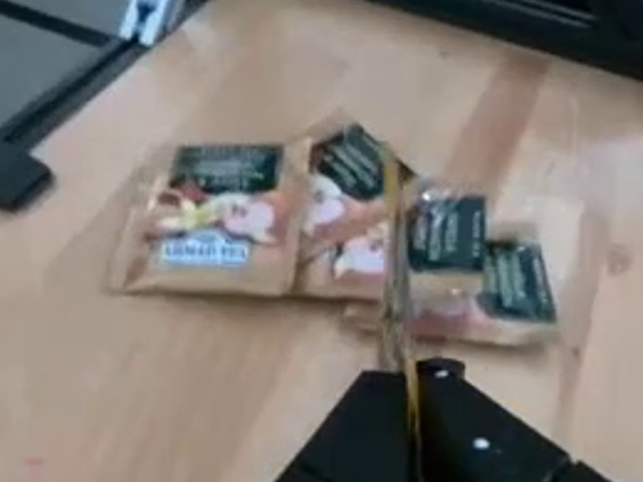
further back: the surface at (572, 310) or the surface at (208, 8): the surface at (208, 8)
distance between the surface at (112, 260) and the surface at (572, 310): 6.7 inches
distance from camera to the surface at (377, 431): 3.2 inches
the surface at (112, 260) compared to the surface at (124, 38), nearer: the surface at (112, 260)
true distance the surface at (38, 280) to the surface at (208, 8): 8.2 inches
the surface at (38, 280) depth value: 11.0 inches
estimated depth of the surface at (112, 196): 12.4 inches
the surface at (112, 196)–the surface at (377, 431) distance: 9.9 inches
